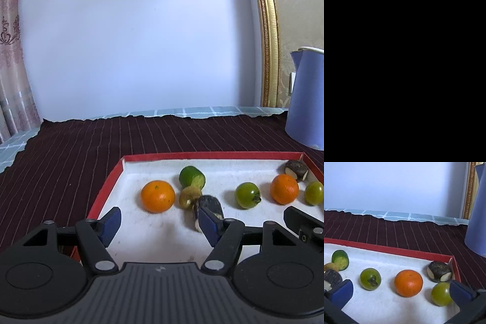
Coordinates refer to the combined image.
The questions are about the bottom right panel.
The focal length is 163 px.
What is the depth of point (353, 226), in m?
0.466
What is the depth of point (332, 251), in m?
0.313
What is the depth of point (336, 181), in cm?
86.2
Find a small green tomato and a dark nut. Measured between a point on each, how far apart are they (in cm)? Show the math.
Small green tomato: pixel (441, 293), depth ≈ 20.5 cm
Dark nut: pixel (439, 271), depth ≈ 25.5 cm
Gap in the image plane ≈ 2.3 cm
Depth gap = 25.5 − 20.5 = 5.0 cm
Distance = √(gap in the image plane² + depth gap²) = √(2.3² + 5.0²) = 5.5 cm
